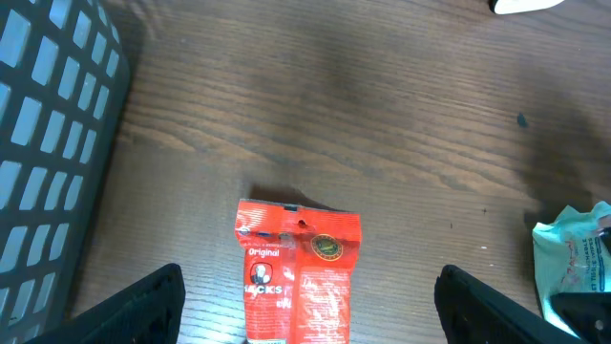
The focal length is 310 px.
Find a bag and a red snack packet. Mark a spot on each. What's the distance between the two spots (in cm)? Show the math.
Bag: at (571, 252), depth ≈ 26.3 cm
Red snack packet: at (300, 242), depth ≈ 25.6 cm
Gap in the image plane ≈ 23.3 cm
Depth gap = 26.3 - 25.6 = 0.7 cm
Total distance = √(gap in the image plane² + depth gap²) = √(23.3² + 0.7²) = 23.3 cm
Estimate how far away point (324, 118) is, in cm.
30.9
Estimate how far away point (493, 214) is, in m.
0.31
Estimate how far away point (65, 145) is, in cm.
21.1
